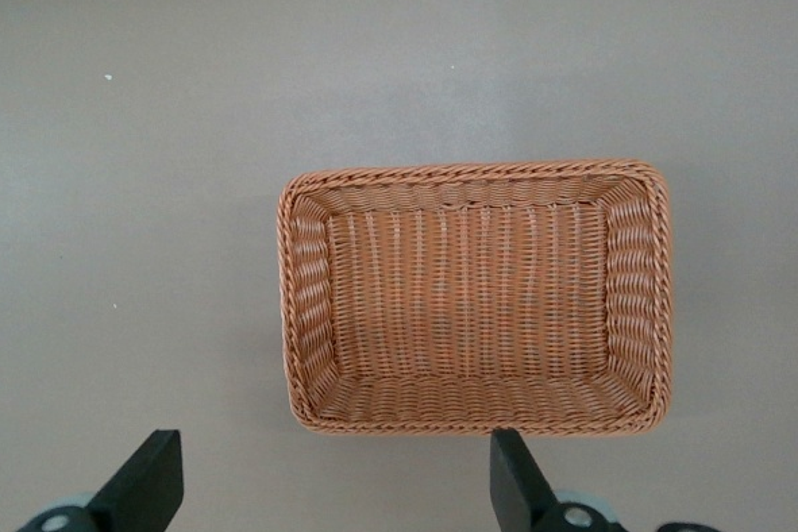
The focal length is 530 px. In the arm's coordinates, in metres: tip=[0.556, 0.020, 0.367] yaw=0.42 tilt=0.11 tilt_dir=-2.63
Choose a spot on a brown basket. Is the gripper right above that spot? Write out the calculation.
Brown basket: at (463, 299)
Where the gripper would land: (401, 269)
Error right in the picture ≈ 0.061 m
Error up in the picture ≈ -0.030 m
Picture right, in the arm's axes = (cos(yaw), sin(yaw)) = (cos(0.42), sin(0.42)) = (0.913, 0.408)
Picture up, in the arm's axes = (-sin(yaw), cos(yaw)) = (-0.408, 0.913)
Move = error right × picture right + error up × picture up = 0.061 × (0.913, 0.408) + (-0.030) × (-0.408, 0.913) = (0.068, -0.003) m
New position = tip + move = (0.556, 0.020) + (0.068, -0.003) = (0.624, 0.017) m
Distance to move = √(0.068² + (-0.003)²) = 0.068 m
Lined up (within 0.02 m)? 0.068 ≥ 0.02, so no
